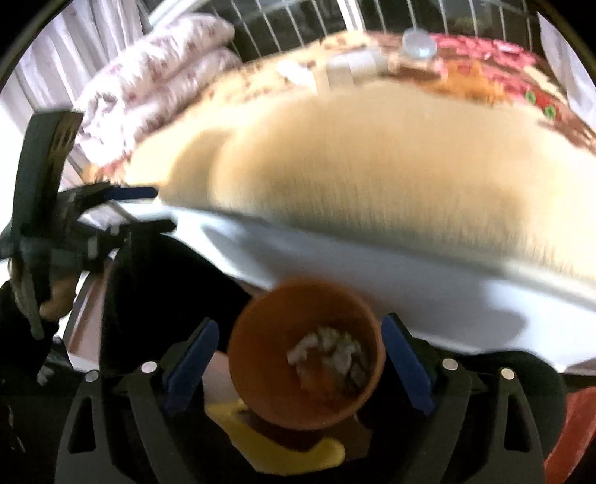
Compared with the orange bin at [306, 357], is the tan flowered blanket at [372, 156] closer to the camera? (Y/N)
Y
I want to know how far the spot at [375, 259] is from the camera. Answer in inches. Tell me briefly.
The camera is 10.0 inches from the spot at [375, 259].
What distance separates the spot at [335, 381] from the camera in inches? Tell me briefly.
About 16.9 inches.
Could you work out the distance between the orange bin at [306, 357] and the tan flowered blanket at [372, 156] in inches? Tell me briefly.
It's about 18.4 inches.
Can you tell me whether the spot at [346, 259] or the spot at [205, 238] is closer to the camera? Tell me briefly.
The spot at [346, 259], it seems.
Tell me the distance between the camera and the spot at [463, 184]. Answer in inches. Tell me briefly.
3.6 inches, roughly.
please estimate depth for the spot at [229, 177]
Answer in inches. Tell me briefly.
The camera is 6.9 inches from the spot at [229, 177].
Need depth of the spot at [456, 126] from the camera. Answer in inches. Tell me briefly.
It's roughly 4.0 inches from the lens.
